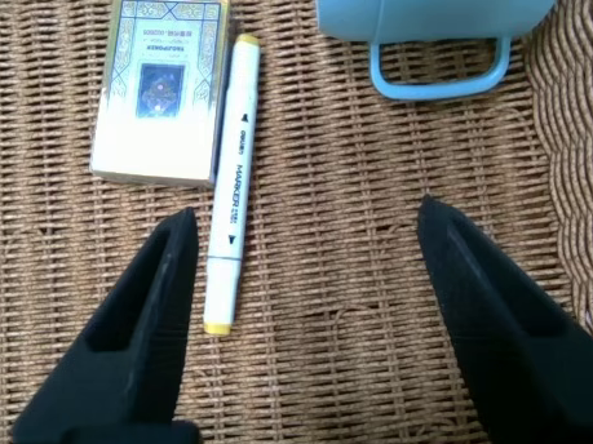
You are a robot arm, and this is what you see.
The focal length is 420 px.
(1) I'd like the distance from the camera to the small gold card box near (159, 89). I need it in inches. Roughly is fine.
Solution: 8 in
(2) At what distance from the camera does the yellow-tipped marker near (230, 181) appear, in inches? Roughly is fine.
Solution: 8 in
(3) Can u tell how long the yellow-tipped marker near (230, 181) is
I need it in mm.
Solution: 150 mm
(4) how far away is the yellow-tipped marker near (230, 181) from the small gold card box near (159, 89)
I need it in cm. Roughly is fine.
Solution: 6 cm
